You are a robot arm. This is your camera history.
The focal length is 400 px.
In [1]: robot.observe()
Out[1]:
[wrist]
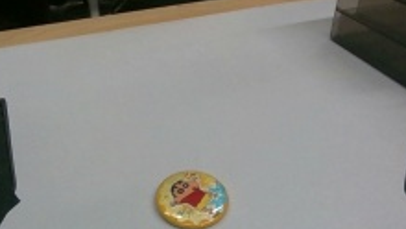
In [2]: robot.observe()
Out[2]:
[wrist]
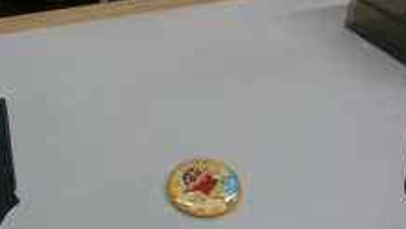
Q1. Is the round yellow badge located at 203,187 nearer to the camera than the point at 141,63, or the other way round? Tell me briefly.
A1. The round yellow badge located at 203,187 is the nearer one.

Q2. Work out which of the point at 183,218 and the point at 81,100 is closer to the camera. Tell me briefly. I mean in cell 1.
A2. The point at 183,218 is closest.

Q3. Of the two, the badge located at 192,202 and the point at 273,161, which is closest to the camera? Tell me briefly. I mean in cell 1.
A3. That would be the badge located at 192,202.

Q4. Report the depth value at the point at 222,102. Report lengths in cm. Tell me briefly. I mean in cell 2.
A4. 31.9 centimeters, roughly.

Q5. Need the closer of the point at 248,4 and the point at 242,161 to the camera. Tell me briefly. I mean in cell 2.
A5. The point at 242,161 is nearer the lens.

